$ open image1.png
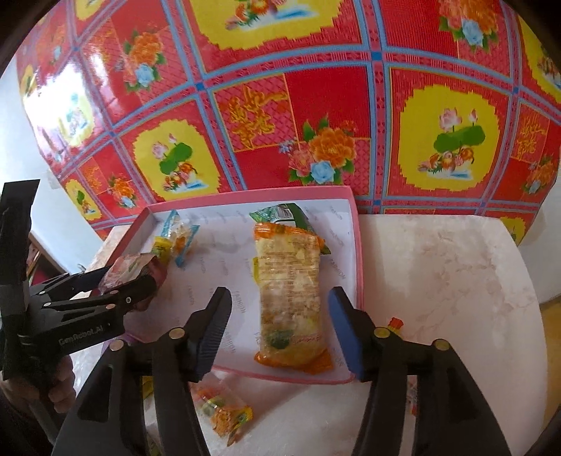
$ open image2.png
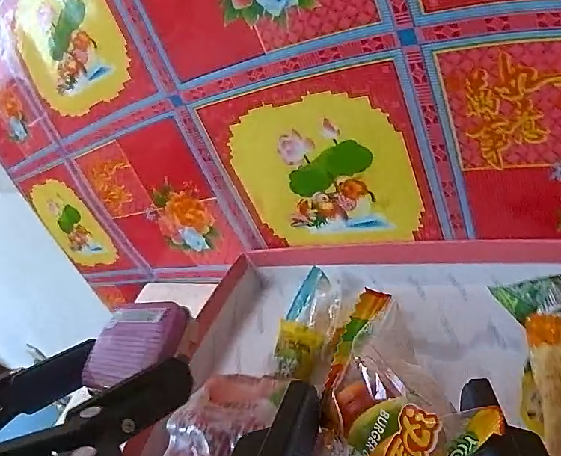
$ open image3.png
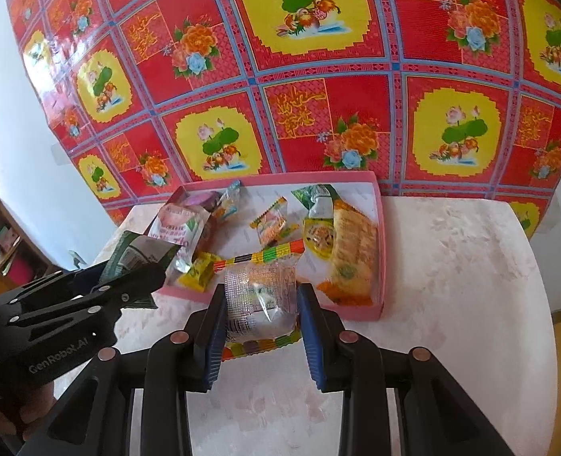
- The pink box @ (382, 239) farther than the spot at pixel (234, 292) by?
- 97 millimetres
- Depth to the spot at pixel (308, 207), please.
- 271 millimetres
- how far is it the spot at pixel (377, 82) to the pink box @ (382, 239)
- 152 millimetres
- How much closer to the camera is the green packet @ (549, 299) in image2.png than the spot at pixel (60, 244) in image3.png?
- 629 millimetres
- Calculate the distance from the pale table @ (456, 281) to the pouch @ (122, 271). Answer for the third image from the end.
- 301 millimetres
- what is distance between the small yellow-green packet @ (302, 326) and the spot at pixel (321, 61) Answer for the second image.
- 150 millimetres
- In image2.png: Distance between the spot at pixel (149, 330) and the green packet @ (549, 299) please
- 175 millimetres
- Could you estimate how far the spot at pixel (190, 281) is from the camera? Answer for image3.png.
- 235 millimetres
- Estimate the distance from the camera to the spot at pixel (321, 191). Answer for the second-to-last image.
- 274 millimetres
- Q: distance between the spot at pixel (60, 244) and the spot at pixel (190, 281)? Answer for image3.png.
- 1103 millimetres
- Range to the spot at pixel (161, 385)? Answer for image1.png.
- 45 millimetres
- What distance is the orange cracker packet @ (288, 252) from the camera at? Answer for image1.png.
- 147 millimetres
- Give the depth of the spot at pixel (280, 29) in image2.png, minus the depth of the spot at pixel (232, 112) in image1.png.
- 49 millimetres
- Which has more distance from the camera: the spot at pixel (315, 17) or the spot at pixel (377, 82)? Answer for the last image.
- the spot at pixel (377, 82)
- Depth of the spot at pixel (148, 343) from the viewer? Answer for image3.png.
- 206 millimetres
